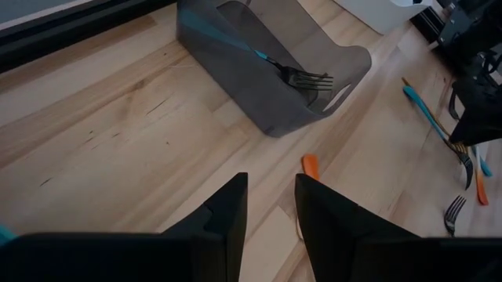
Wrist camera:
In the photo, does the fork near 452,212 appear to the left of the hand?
No
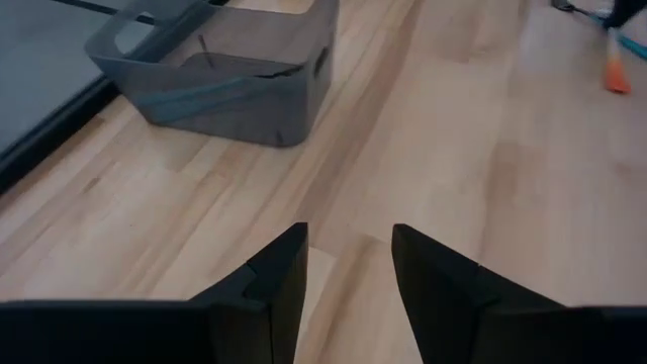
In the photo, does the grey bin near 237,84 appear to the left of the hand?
Yes
